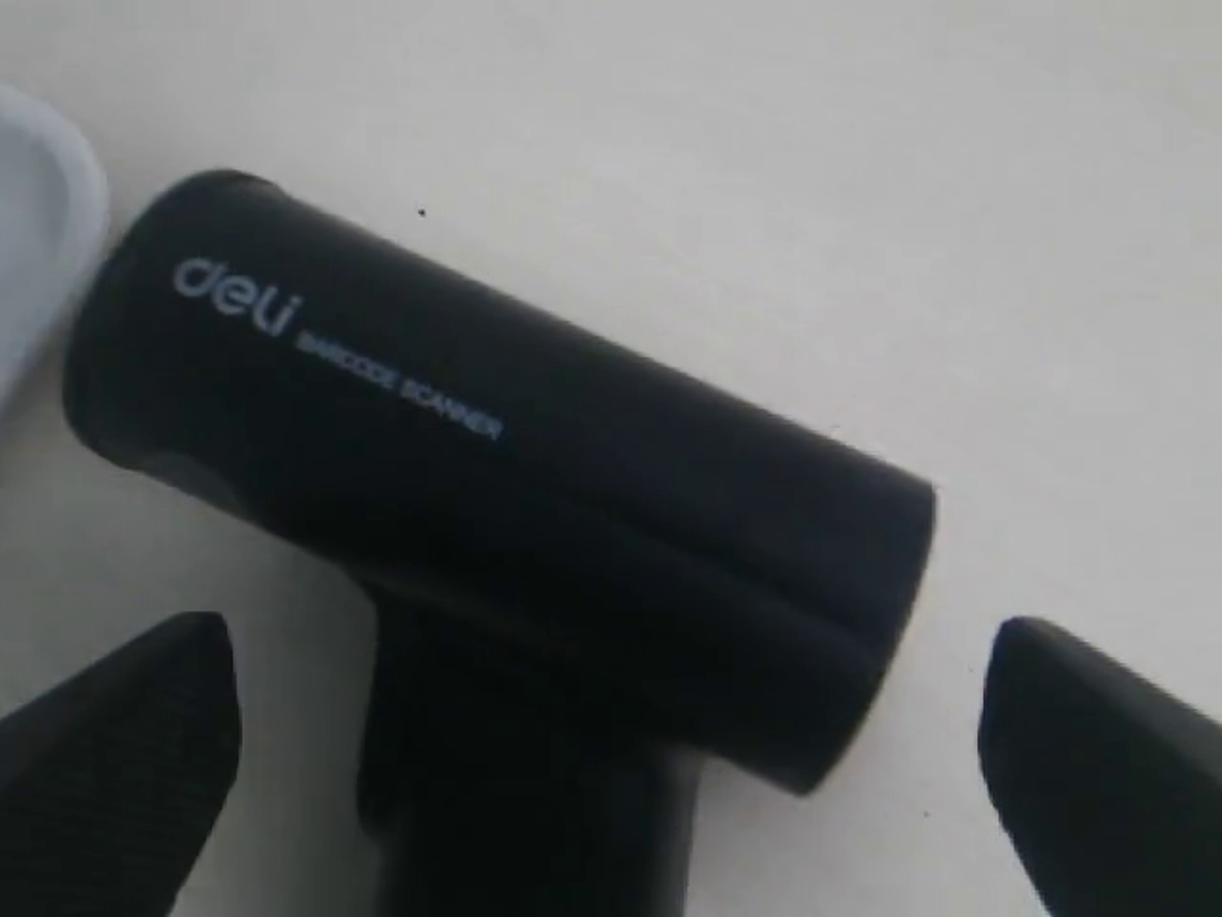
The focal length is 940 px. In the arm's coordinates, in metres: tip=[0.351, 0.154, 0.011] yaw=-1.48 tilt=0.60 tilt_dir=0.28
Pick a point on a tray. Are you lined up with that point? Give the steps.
Tray: at (29, 209)
Spot straight below the gripper: (604, 672)
Gap right in the picture ≈ -0.134 m
Gap up in the picture ≈ 0.096 m
Picture right, in the arm's axes = (cos(yaw), sin(yaw)) = (cos(-1.48), sin(-1.48)) = (0.091, -0.996)
Picture up, in the arm's axes = (-sin(yaw), cos(yaw)) = (0.996, 0.091)
Move = gap right × picture right + gap up × picture up = -0.134 × (0.091, -0.996) + 0.096 × (0.996, 0.091) = (0.083, 0.142) m
Goal = tip + move = (0.351, 0.154) + (0.083, 0.142) = (0.434, 0.296) m
Length of the move = √(0.083² + 0.142²) = 0.164 m
Lined up (within 0.02 m)? 0.164 ≥ 0.02, so no
